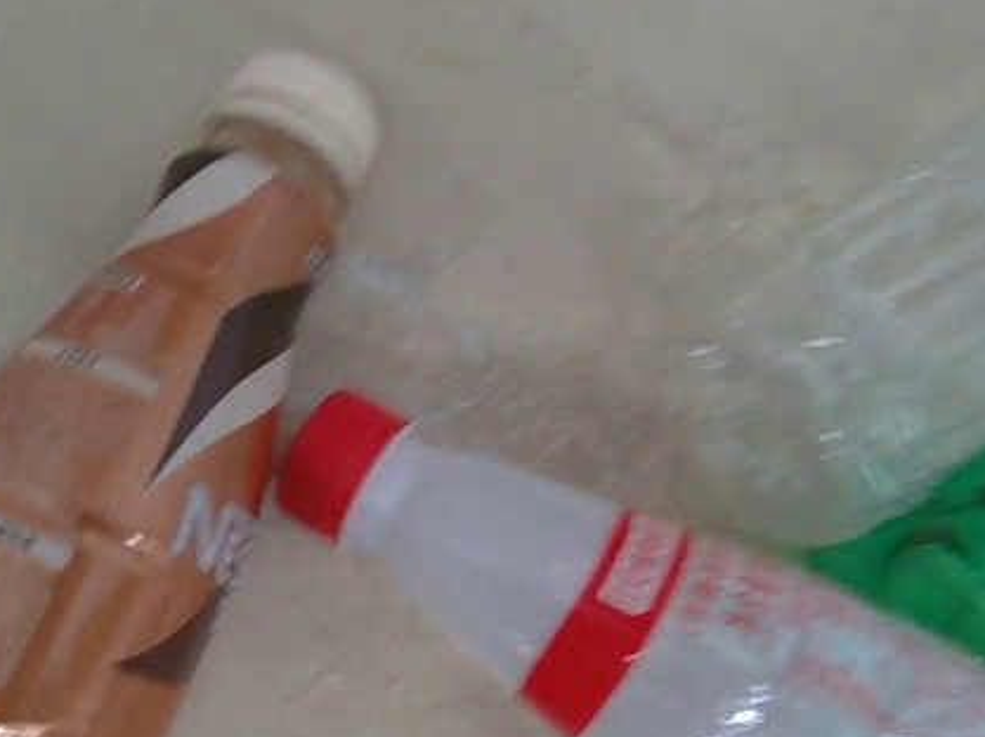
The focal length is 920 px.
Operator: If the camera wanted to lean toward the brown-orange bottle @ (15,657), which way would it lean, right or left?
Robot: left
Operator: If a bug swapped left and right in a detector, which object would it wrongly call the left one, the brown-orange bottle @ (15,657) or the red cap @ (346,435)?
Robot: the red cap
